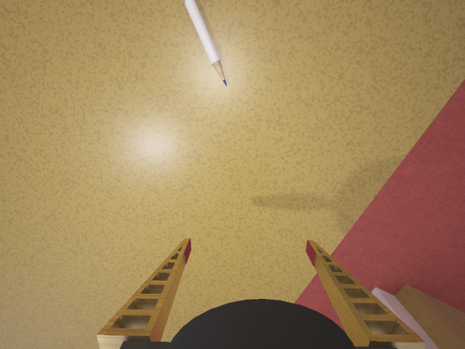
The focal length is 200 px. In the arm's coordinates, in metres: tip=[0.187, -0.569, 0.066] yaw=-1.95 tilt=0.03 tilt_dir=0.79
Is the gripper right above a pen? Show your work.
Pen: at (205, 36)
Going straight down, the gripper lands at: (246, 201)
Error right in the image ≈ -0.044 m
Error up in the image ≈ 0.174 m
Image right, in the arm's axes = (cos(yaw), sin(yaw)) = (cos(-1.95), sin(-1.95)) = (-0.370, -0.929)
Image up, in the arm's axes = (-sin(yaw), cos(yaw)) = (0.929, -0.370)
Move = error right × image right + error up × image up = -0.044 × (-0.370, -0.929) + 0.174 × (0.929, -0.370) = (0.178, -0.024) m
Goal = tip + move = (0.187, -0.569) + (0.178, -0.024) = (0.365, -0.593) m
Length of the move = √(0.178² + (-0.024)²) = 0.180 m
Lined up (within 0.02 m)? 0.180 ≥ 0.02, so no
